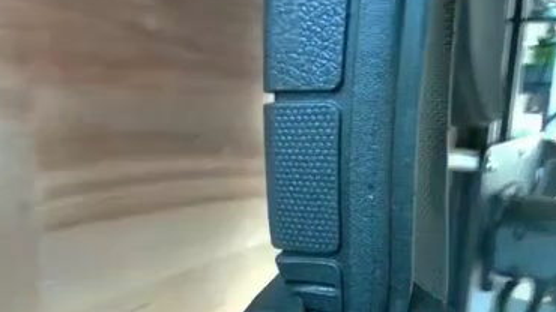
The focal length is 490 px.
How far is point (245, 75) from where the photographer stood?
0.126m

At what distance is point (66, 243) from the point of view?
8.9 cm

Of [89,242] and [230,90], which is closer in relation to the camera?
[89,242]

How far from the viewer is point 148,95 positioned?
0.102 metres

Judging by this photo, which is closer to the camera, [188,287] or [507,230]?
[188,287]

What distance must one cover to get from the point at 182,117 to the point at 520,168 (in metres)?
0.271

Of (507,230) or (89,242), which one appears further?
(507,230)

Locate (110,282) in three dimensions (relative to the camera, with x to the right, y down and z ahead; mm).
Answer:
(-34, 26, 97)

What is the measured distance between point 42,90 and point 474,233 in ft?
0.796

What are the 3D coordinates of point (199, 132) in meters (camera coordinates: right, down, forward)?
(-0.018, -0.005, 0.114)

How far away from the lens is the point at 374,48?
0.075 metres

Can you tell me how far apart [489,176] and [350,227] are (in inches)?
8.63

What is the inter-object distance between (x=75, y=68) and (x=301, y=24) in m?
0.041

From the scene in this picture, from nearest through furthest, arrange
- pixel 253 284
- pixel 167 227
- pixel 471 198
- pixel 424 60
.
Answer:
pixel 424 60 < pixel 167 227 < pixel 253 284 < pixel 471 198

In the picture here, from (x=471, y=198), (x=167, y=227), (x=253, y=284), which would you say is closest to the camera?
(x=167, y=227)

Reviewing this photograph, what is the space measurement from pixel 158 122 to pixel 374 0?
0.053 meters

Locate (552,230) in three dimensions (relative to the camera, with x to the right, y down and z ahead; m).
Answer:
(0.157, 0.042, 0.267)

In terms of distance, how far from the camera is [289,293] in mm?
84

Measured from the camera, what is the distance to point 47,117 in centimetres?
8.5

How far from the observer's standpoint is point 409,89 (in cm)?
7.5

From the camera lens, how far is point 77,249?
91 millimetres

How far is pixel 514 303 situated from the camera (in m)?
0.313

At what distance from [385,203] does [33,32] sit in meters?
0.063
